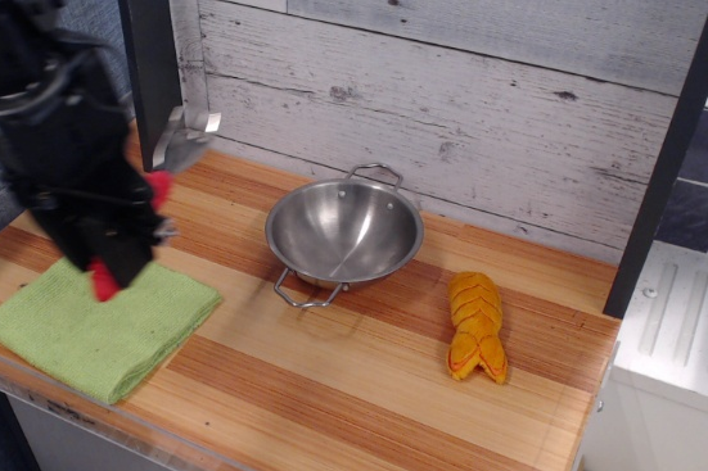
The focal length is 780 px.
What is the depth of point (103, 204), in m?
0.339
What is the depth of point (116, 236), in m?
0.340
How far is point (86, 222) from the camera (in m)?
0.388
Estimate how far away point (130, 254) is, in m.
0.352
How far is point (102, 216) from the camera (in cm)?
33.9
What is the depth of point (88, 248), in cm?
39.4
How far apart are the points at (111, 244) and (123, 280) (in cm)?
3.1
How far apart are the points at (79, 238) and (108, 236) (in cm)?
5.4
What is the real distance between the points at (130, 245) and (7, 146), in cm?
7.6
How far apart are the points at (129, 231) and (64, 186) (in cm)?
3.3
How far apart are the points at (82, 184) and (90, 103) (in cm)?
3.4
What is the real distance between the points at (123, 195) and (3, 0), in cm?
8.4
